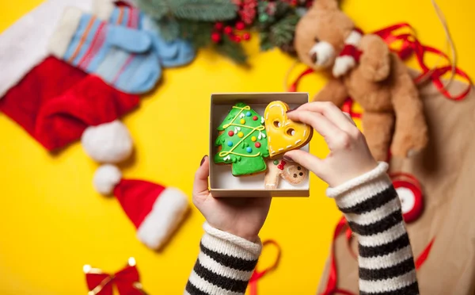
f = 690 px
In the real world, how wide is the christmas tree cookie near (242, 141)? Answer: 72mm
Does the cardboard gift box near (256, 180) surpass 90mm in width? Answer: Yes
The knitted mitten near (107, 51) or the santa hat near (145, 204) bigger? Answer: The knitted mitten
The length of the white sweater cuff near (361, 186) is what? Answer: 74mm
